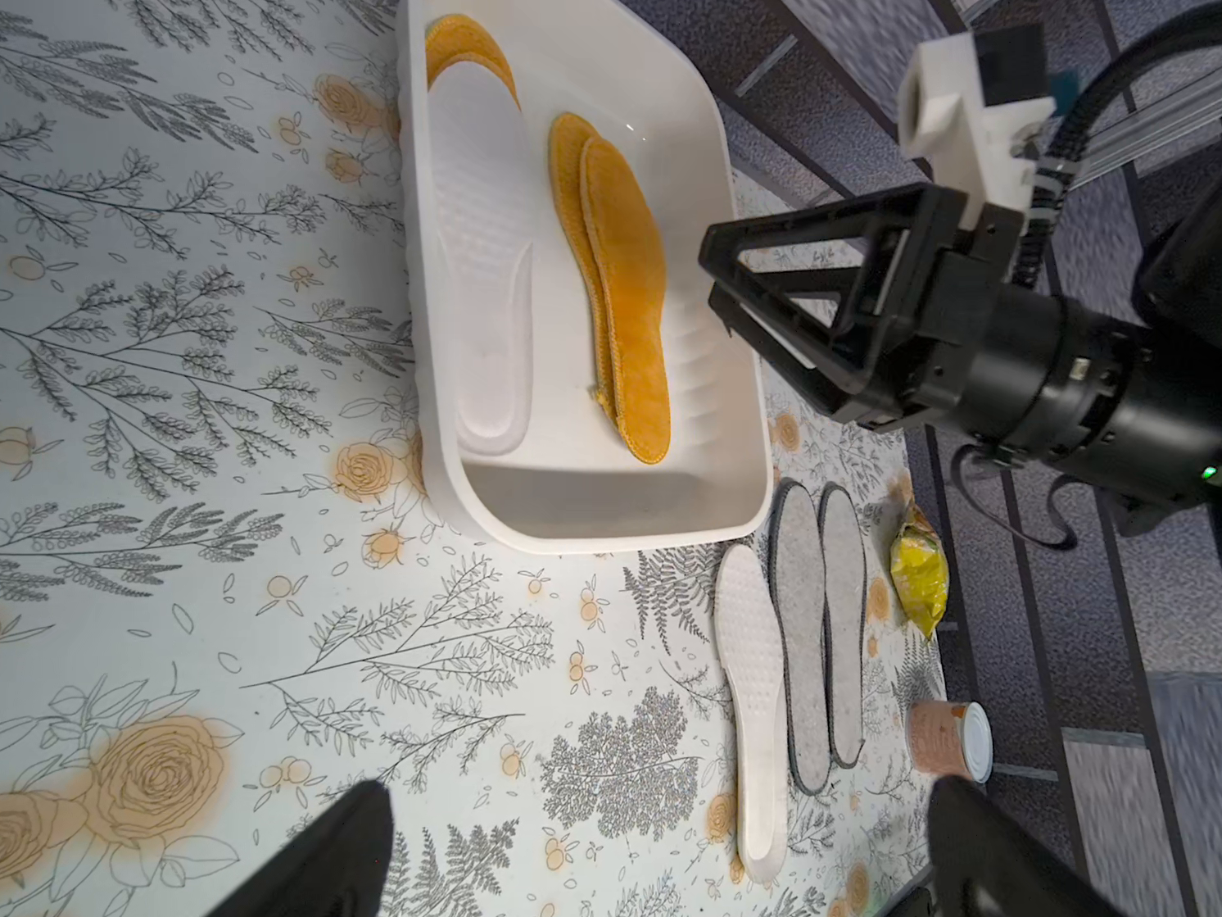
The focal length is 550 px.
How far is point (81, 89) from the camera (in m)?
0.237
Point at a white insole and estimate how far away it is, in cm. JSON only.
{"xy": [483, 172], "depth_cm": 32.3}
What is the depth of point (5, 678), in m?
0.195
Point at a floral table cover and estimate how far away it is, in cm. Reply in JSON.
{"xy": [183, 616], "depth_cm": 22.9}
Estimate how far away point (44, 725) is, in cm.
19.9
